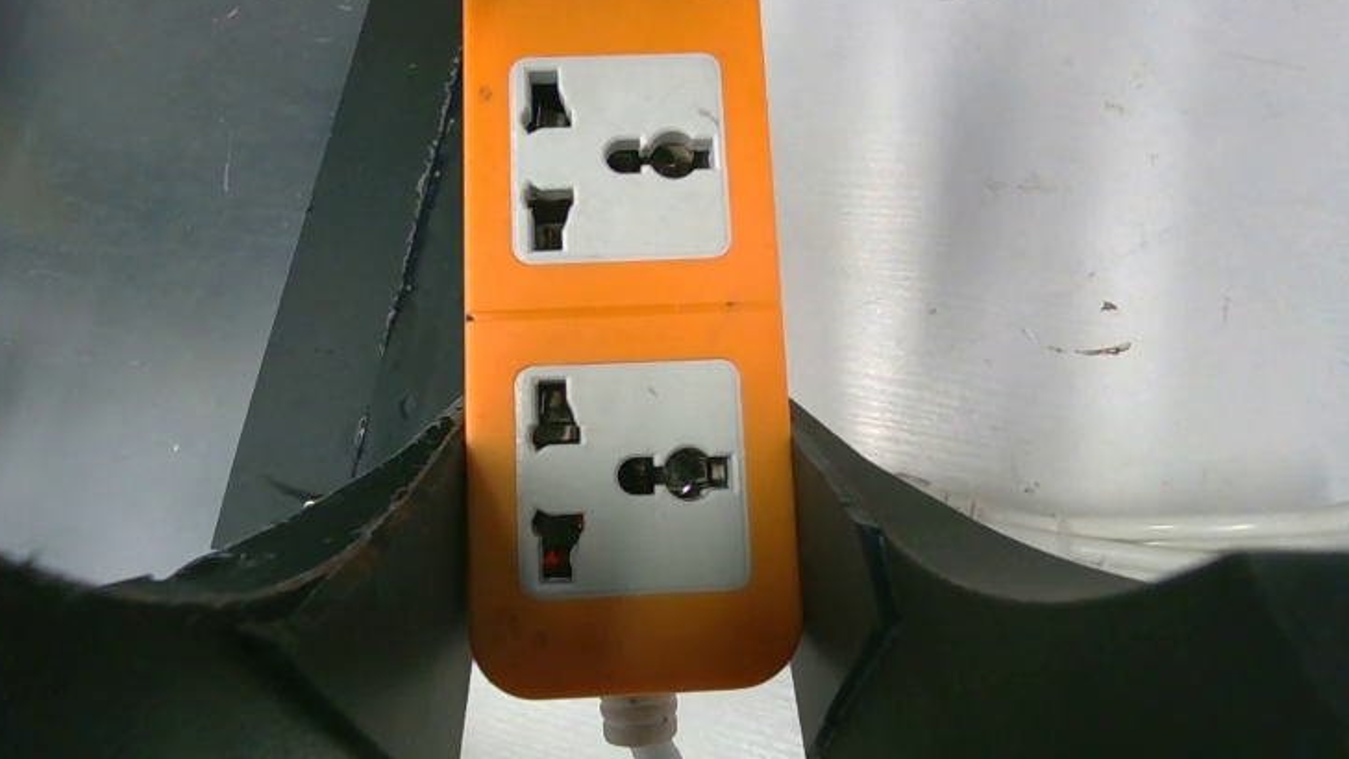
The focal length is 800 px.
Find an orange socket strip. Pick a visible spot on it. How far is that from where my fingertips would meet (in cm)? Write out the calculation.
Where the fingertips would meet: at (634, 417), depth ≈ 14.9 cm
Orange socket strip: at (626, 361), depth ≈ 12.4 cm
Ahead = object depth - fingertip depth = 12.4 - 14.9 = -2.5 cm
Right of the fingertips ≈ -0.1 cm
Down from the fingertips ≈ -1.2 cm
Straight-line distance = sqrt(ahead^2 + right^2 + down^2) = sqrt((-2.5)^2 + (-0.1)^2 + (-1.2)^2) = 2.8 cm
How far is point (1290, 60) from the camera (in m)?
0.28
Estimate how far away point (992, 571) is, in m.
0.07
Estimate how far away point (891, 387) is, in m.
0.30
